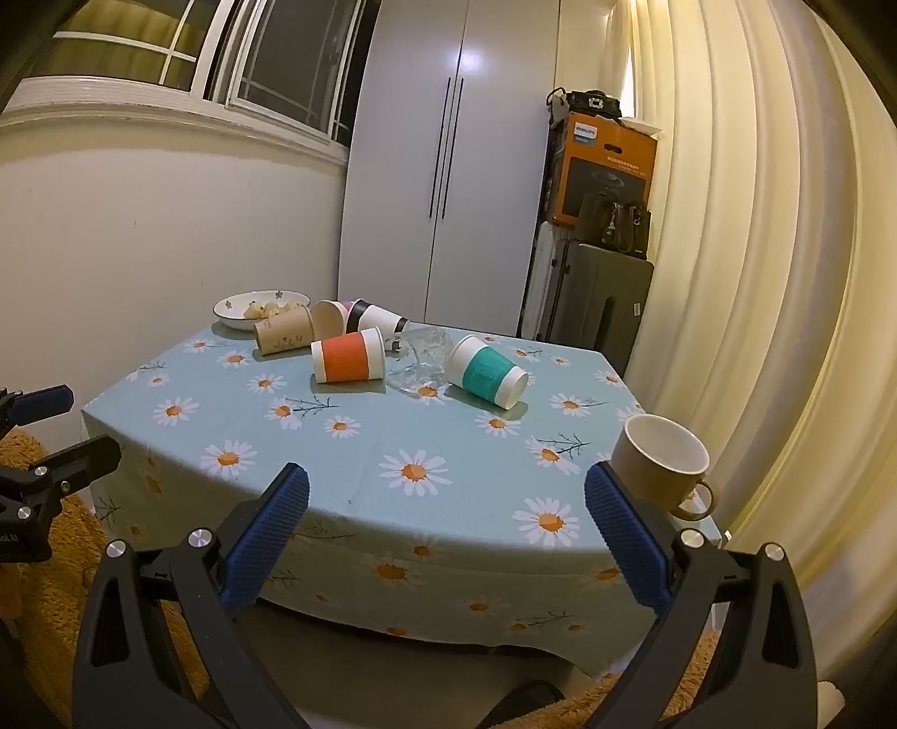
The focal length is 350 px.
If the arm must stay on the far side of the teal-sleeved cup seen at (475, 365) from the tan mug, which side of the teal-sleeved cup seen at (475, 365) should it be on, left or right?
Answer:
left
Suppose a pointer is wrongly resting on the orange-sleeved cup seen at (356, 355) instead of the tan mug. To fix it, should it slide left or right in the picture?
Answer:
right
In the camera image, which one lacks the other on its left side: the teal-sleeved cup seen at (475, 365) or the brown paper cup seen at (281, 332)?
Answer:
the brown paper cup
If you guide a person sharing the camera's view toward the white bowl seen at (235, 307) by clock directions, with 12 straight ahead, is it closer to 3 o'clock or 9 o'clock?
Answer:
9 o'clock
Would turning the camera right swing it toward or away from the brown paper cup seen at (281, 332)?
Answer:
away from
